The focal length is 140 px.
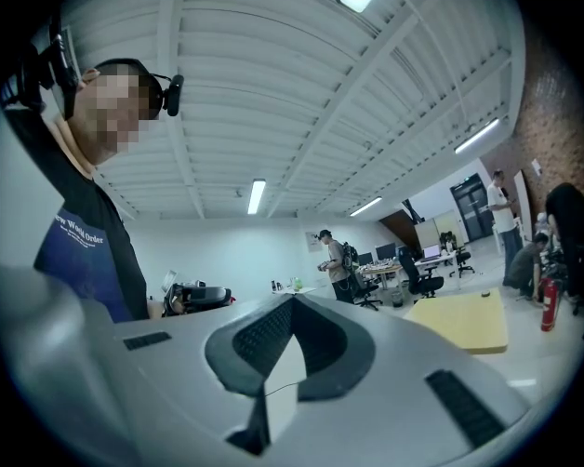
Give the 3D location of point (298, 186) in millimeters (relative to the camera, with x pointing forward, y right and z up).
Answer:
(2982, 133, 1031)

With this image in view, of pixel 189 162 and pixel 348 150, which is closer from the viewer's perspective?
pixel 189 162

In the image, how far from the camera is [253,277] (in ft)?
10.546

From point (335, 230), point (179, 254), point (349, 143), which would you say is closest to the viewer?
point (349, 143)

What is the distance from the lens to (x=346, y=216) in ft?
16.360

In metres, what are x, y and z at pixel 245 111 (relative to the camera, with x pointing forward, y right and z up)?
(1.219, -0.527, 1.364)

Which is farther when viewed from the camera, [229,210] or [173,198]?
[229,210]

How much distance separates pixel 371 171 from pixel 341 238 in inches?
99.30

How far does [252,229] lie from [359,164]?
2.913 metres

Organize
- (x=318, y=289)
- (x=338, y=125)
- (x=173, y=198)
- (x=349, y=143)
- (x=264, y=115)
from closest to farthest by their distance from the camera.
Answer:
(x=264, y=115), (x=338, y=125), (x=349, y=143), (x=173, y=198), (x=318, y=289)

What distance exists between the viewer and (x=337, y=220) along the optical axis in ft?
15.506

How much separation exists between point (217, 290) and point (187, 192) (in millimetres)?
2998

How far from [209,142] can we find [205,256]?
2454 mm

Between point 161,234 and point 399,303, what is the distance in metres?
5.431

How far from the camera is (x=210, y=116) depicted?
116.8 centimetres

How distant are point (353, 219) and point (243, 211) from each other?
3.990 metres

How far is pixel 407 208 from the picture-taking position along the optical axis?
5189 millimetres

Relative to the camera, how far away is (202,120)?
117.8 cm

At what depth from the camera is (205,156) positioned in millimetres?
1708

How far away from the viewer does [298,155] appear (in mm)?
1985

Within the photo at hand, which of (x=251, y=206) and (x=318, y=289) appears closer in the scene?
(x=251, y=206)

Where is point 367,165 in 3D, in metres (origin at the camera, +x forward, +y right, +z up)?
(2.447, 1.525, 1.365)

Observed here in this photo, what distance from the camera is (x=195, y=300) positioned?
205 mm
